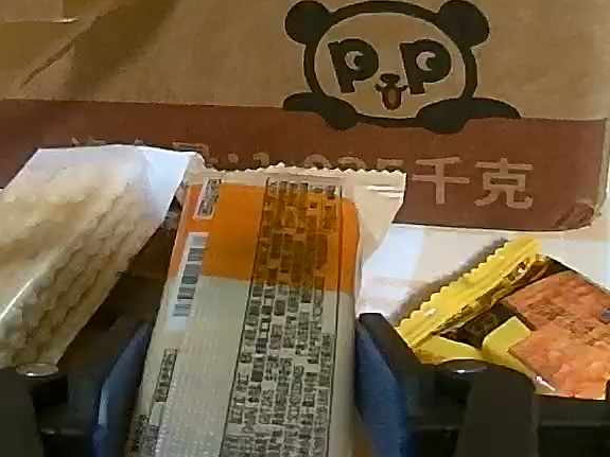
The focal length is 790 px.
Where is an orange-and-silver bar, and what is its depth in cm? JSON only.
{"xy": [255, 352], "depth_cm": 11.8}
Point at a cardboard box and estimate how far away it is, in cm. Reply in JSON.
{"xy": [233, 34], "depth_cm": 18.9}
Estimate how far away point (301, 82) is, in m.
0.19
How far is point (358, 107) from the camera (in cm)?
18.9
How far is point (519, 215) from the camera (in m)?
0.19
